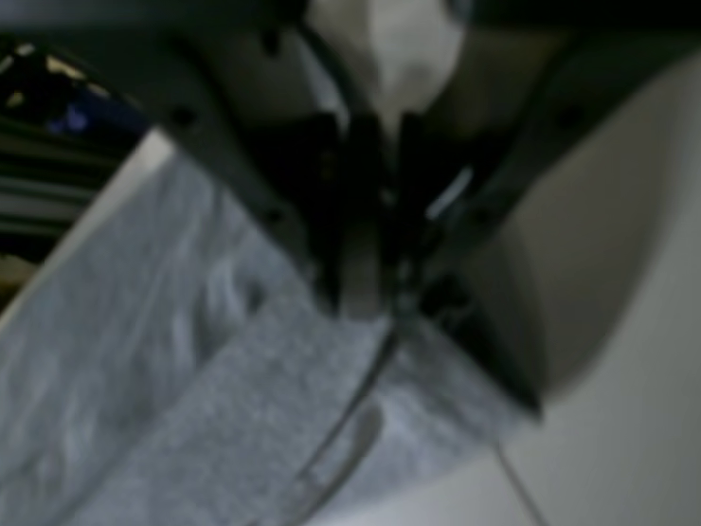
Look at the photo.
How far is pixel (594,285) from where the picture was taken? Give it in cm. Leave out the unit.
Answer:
15.4
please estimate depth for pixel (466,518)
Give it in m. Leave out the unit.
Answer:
0.168
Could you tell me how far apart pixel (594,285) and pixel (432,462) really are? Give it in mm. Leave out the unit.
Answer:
82
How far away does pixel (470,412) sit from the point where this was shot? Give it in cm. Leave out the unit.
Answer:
16.4
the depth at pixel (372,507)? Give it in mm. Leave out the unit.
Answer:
185
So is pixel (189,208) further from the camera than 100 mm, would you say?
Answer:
Yep
